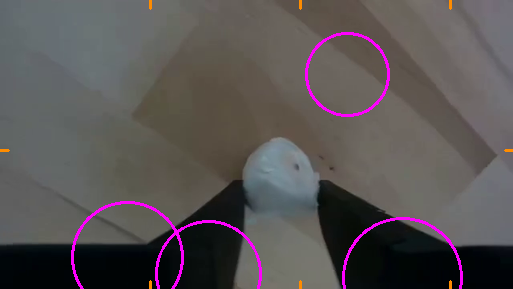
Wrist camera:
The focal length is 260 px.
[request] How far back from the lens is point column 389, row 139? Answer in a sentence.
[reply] From where the picture was taken, point column 389, row 139 is about 4.8 inches away.
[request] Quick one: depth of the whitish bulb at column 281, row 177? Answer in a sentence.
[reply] Relative to the camera, the whitish bulb at column 281, row 177 sits at a depth of 4.0 inches.
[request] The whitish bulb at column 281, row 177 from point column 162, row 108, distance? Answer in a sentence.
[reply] The Euclidean distance from the whitish bulb at column 281, row 177 to point column 162, row 108 measures 2.2 inches.
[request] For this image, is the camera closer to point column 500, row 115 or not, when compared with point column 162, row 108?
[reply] no
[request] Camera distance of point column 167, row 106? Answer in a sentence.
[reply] From where the picture was taken, point column 167, row 106 is about 4.2 inches away.
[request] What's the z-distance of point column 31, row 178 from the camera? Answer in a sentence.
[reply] The z-distance from the camera to point column 31, row 178 is 4.2 inches.
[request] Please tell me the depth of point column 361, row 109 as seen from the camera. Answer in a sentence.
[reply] The distance from the camera to point column 361, row 109 is 4.6 inches.
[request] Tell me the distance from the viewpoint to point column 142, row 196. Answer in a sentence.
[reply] The distance from the camera to point column 142, row 196 comes out to 4.5 inches.
